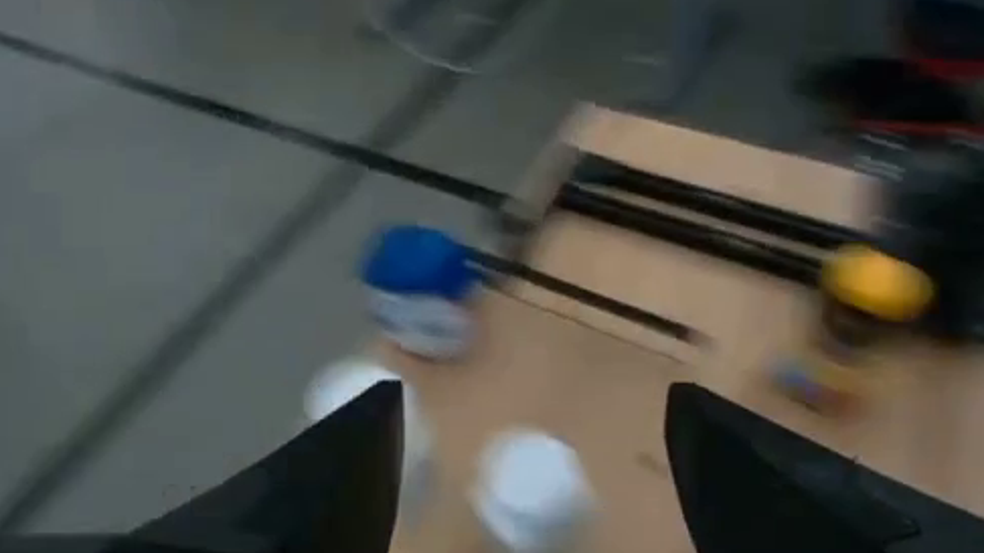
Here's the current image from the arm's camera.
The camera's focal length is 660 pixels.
- Which of the blue-capped bottle seen at column 416, row 274 or the yellow cap seen at column 875, row 284 would a right-to-left scan of the image pass over first?
- the yellow cap
- An arm moving in from the image's left side grabs the first object it reaches horizontally. Which is it, the blue-capped bottle seen at column 416, row 274 or the yellow cap seen at column 875, row 284?
- the blue-capped bottle
